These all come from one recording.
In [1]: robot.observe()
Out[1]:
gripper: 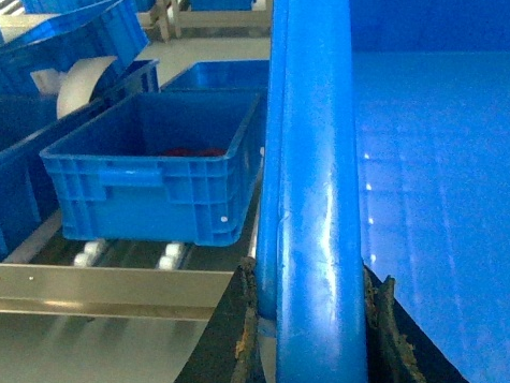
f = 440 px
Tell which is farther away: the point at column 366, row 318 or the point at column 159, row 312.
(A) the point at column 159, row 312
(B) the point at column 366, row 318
(A) the point at column 159, row 312
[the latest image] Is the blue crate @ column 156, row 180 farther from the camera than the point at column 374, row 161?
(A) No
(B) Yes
(B) Yes
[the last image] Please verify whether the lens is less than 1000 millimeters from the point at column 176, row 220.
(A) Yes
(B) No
(A) Yes
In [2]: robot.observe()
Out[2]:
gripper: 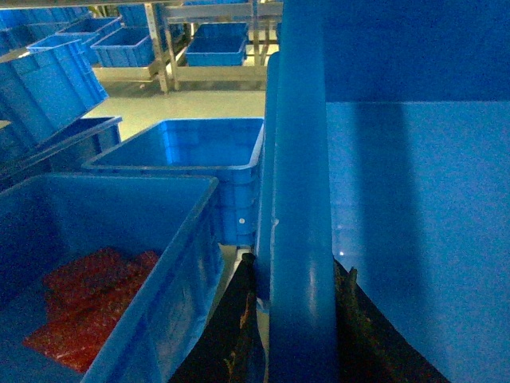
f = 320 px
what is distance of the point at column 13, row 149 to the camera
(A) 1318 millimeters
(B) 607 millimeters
(B) 607 millimeters
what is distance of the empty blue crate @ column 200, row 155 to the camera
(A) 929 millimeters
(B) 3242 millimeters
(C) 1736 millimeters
(A) 929 millimeters
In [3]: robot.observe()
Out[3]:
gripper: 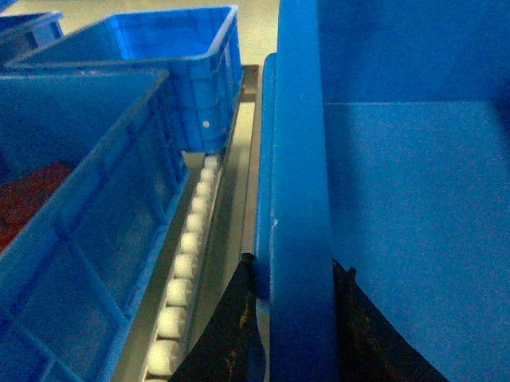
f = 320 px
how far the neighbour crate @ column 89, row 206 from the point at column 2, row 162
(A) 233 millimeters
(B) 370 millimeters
(B) 370 millimeters
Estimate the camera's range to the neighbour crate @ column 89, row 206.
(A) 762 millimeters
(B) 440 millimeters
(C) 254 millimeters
(C) 254 millimeters
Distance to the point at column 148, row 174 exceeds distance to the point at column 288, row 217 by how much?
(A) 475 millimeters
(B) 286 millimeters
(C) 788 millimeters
(B) 286 millimeters
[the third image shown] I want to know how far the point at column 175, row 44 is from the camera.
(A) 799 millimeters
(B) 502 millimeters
(A) 799 millimeters
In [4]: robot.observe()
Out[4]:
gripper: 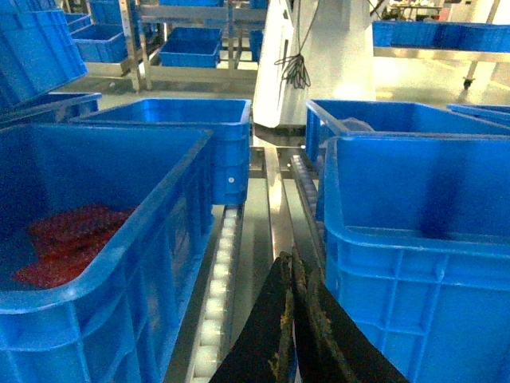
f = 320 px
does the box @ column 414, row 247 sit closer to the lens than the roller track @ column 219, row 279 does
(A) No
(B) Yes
(B) Yes
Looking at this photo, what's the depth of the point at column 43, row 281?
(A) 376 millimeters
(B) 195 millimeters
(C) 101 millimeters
(A) 376 millimeters
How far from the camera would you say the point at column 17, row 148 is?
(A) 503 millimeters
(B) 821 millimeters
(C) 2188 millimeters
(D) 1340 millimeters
(A) 503 millimeters
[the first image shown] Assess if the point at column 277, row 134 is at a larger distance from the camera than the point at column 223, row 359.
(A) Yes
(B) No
(A) Yes
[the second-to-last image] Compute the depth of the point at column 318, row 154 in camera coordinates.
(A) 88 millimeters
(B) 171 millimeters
(A) 88 millimeters
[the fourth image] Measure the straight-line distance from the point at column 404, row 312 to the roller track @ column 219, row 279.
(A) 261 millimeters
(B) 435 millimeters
(A) 261 millimeters
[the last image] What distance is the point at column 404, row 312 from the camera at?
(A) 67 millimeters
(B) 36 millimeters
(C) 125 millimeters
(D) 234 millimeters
(D) 234 millimeters
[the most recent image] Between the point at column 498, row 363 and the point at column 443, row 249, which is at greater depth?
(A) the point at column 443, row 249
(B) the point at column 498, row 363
(B) the point at column 498, row 363
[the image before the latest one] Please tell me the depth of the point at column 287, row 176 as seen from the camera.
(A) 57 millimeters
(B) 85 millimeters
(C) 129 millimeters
(B) 85 millimeters
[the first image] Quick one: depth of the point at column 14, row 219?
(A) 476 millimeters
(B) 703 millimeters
(B) 703 millimeters
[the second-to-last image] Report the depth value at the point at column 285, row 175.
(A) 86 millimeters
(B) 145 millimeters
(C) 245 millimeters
(A) 86 millimeters
